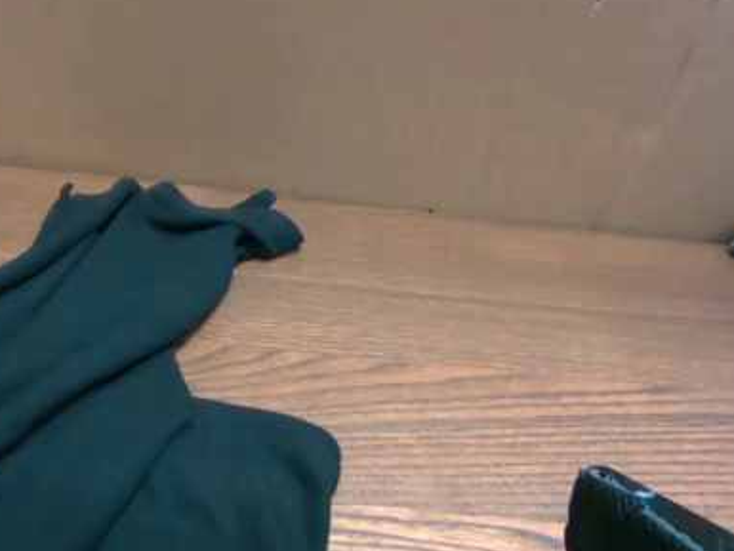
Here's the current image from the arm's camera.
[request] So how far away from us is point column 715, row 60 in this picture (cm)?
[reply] About 58.7 cm
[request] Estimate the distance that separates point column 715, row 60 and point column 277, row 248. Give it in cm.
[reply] About 42.2 cm
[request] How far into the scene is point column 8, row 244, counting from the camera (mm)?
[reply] About 443 mm
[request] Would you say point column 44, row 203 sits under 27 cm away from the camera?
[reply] No
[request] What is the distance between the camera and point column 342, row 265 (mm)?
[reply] About 513 mm
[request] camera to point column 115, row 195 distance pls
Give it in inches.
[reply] About 19.1 in
